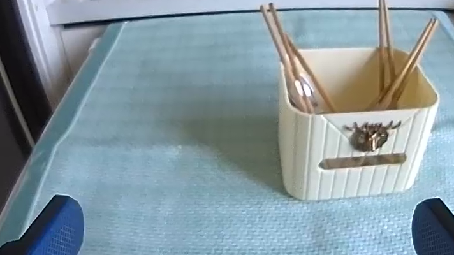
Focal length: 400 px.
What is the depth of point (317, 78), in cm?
47.8
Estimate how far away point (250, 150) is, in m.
0.508
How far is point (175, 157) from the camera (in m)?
0.503
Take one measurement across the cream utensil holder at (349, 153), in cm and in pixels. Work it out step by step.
Physical size ≈ 17.5 cm
Edge pixels: (356, 48), (360, 195)
Size in pixels = √((360 − 356)² + (195 − 48)²) = 147 px
